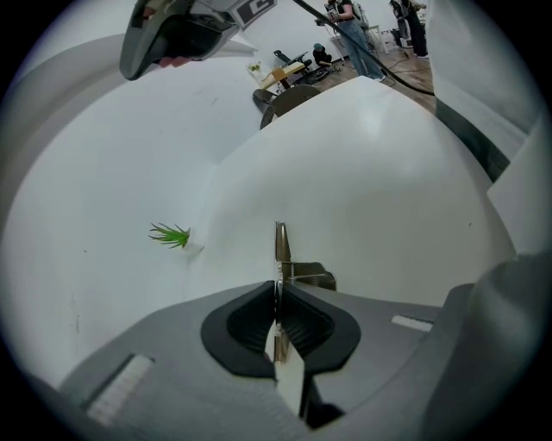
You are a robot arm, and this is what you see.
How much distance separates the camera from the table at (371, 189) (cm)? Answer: Approx. 13.2 centimeters
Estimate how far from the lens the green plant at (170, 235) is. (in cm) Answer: Approx. 26.3 centimeters
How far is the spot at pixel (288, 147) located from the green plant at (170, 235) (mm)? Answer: Approx. 341 millimeters
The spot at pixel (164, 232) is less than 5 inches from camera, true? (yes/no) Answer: No
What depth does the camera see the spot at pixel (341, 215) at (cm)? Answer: Approx. 14.4 centimeters
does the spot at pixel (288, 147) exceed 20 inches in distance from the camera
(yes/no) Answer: No
